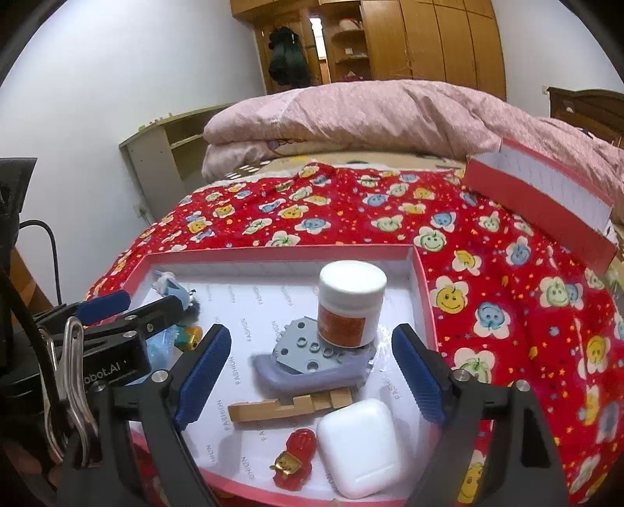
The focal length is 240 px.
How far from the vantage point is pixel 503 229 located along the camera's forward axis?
22.4cm

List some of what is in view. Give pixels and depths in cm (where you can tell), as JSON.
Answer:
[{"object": "shallow red-rimmed box", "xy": [273, 250], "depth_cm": 19.8}, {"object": "box lid", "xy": [546, 195]}, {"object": "white case", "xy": [361, 445], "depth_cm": 9.4}, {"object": "wooden block", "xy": [291, 408], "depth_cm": 11.9}, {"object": "grey plate", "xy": [308, 347], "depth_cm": 15.4}, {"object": "white-lidded jar", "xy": [349, 304], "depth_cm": 13.0}]

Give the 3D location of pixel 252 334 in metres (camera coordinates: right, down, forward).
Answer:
(-0.047, 0.056, 0.175)

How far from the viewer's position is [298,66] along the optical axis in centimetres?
209.6

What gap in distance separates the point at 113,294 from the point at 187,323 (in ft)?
0.24

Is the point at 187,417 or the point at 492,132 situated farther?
the point at 492,132

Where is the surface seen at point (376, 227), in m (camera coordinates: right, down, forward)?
(0.072, -0.039, 0.263)

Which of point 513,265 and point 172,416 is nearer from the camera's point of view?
point 172,416

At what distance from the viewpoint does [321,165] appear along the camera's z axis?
41.0cm

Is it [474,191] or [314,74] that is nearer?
[474,191]

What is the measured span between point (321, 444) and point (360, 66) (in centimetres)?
324.8

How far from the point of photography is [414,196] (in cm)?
31.4

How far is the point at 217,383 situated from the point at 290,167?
0.51 meters

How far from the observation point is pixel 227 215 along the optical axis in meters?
0.36

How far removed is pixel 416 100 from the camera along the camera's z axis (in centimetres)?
49.8

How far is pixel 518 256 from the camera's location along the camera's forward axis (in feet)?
0.60

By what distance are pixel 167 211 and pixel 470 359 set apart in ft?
5.11

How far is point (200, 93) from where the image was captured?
1.52 m
